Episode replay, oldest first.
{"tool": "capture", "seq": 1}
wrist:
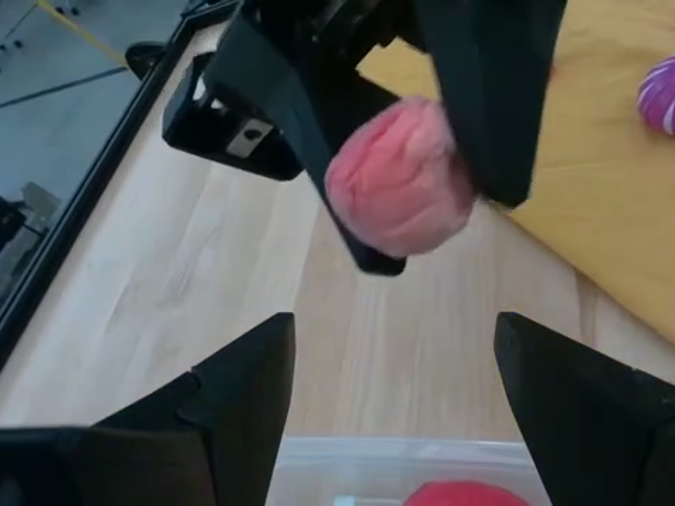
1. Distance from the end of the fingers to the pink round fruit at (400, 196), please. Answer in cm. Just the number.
4.3
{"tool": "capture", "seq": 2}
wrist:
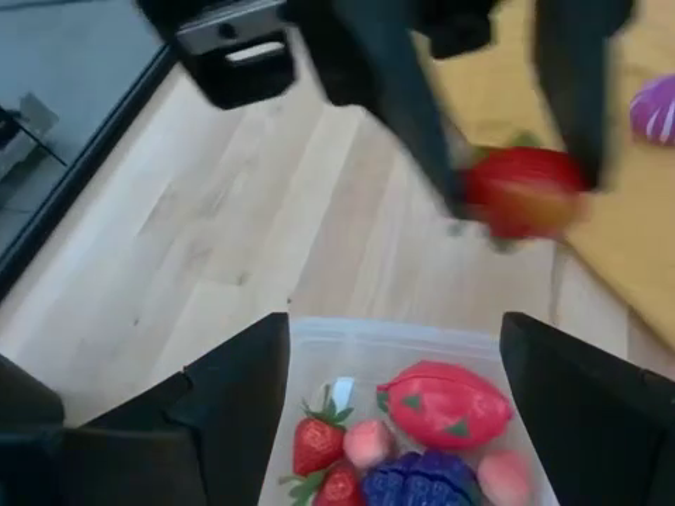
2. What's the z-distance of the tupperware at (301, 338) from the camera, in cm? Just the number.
28.8
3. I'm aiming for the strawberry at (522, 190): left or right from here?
right
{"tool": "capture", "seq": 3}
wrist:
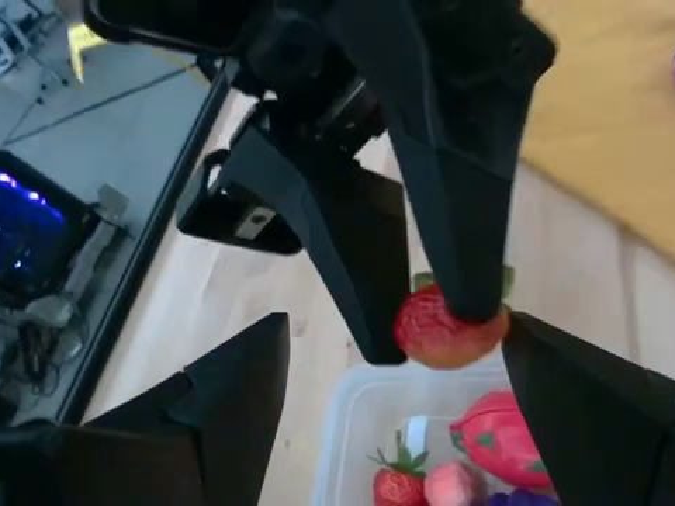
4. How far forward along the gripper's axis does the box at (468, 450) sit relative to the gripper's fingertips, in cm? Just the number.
9.3
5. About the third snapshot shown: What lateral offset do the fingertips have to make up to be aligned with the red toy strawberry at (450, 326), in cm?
right by 0.9
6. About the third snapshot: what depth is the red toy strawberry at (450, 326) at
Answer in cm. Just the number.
9.4
